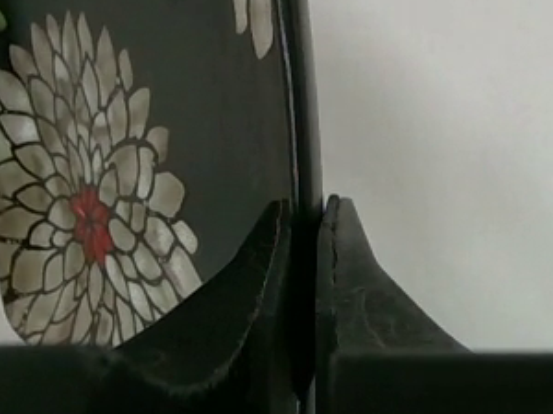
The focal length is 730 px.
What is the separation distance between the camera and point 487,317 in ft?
0.957

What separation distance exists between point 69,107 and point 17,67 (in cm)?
3.1

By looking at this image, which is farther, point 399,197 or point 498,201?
point 399,197

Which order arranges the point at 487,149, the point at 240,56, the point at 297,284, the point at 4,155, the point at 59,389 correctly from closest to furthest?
1. the point at 59,389
2. the point at 297,284
3. the point at 240,56
4. the point at 4,155
5. the point at 487,149

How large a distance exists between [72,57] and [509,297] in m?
0.185

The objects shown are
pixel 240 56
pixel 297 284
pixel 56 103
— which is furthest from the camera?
pixel 56 103

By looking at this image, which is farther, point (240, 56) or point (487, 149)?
point (487, 149)

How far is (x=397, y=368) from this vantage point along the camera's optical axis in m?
0.034

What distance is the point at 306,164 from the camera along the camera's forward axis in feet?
0.467

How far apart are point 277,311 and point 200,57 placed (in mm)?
98

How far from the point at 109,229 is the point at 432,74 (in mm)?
164

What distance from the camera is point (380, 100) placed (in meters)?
0.342

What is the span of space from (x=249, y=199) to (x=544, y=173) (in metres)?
0.157

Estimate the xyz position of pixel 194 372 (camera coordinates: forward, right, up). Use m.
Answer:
(0.071, -0.008, -0.015)

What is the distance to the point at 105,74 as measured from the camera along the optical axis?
0.707ft

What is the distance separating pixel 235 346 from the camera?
0.260ft

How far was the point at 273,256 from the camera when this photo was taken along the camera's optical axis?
0.110 m

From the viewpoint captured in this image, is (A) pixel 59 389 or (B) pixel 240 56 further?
(B) pixel 240 56

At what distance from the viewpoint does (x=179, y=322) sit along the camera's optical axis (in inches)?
3.47

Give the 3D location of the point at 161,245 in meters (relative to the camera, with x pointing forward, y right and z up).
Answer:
(0.216, -0.033, -0.011)

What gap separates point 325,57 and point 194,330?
30.1 centimetres

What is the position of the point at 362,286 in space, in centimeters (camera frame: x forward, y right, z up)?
(9.7, 1.1, -1.0)

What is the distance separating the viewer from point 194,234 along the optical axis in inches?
7.88
